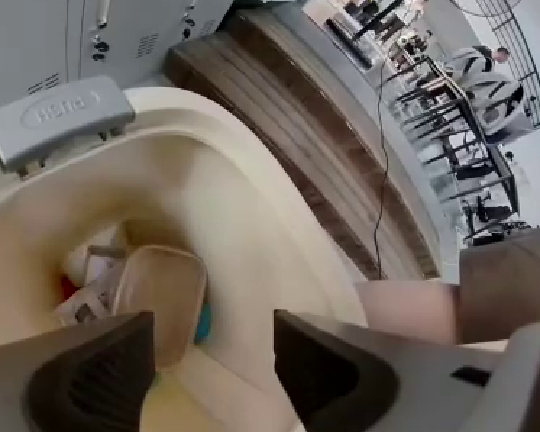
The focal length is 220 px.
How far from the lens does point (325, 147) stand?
869 millimetres

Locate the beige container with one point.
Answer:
(161, 296)

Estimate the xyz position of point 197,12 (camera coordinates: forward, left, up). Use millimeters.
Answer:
(458, 169, 583)

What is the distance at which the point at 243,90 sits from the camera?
652 millimetres

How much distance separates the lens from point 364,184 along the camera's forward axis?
1009mm

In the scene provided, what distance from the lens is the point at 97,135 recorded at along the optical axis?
0.077 metres

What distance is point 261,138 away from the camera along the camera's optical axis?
0.672 metres

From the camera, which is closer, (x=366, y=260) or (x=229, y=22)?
(x=229, y=22)

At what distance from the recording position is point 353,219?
86.4 cm

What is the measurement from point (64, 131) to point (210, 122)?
81mm

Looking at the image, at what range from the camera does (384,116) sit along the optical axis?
1.084 meters

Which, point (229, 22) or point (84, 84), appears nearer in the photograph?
point (84, 84)

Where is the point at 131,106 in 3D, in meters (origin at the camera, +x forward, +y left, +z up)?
(0.083, 0.064, 0.054)

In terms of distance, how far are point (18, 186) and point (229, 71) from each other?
74.7cm

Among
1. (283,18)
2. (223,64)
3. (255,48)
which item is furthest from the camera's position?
(283,18)

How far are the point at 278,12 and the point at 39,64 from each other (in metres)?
1.085

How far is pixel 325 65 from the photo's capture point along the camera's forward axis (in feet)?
3.086

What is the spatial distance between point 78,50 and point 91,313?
0.454m
